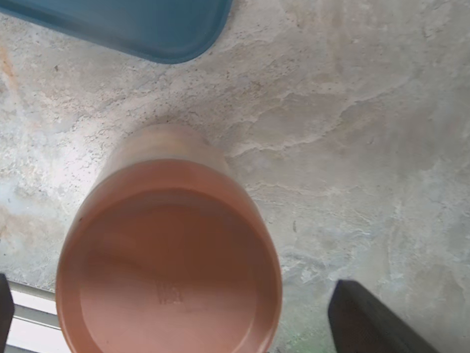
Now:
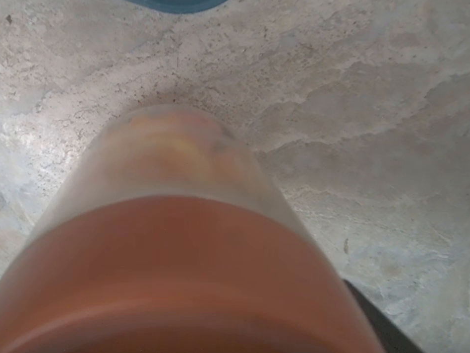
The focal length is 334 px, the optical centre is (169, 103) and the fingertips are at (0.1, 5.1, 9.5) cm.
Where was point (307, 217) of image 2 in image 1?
[265, 204]
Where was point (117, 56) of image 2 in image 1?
[128, 92]
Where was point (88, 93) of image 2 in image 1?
[108, 117]
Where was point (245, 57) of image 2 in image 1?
[214, 91]
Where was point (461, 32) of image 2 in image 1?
[359, 72]
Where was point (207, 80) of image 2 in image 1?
[190, 107]
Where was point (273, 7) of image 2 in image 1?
[232, 58]
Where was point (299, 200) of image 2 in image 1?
[258, 192]
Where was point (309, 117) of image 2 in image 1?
[261, 131]
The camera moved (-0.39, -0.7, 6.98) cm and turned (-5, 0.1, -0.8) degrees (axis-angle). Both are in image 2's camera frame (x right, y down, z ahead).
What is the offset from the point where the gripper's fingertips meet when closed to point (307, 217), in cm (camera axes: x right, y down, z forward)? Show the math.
Same point in image 1: (265, 204)
Lens distortion: small
Corrected for the turn = (265, 204) rotated by (5, -0.1, 0.8) degrees = (261, 174)
Parallax in x = 261 - 307 = -46 px
Pixels from centre = 261 - 169 = 92 px
Depth = (focal length * move right - pixels from centre * move ahead) / parallax = (334 * (-0.39) - 92 * 6.98) / (-46) = (-130.26 - 642.16) / (-46) = -772.42 / (-46) = 16.8 cm
Right of the camera ≈ 7.0 cm
Down from the camera ≈ 5.3 cm
Offset = (right, down, depth) - fingertips = (7.0, 5.3, 16.8) - (0.1, 5.1, 9.5) = (6.9, 0.2, 7.3) cm
Would closing now pinch that exact spot? no
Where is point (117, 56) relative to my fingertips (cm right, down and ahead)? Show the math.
Same point in image 1: (128, 92)
Lens distortion: small, but non-square pixels can throw off triangulation
Depth ≈ 15.0 cm
Right of the camera = (x - centre x) * depth / focal length = (117 - 169) * 15.0 / 334 = -2.3 cm
Down from the camera = (y - centre y) * depth / focal length = (56 - 103) * 15.0 / 334 = -2.1 cm
Offset = (right, down, depth) - fingertips = (-2.3, -2.1, 15.0) - (0.1, 5.1, 9.5) = (-2.4, -7.2, 5.5) cm
Would closing now pinch that exact spot? no
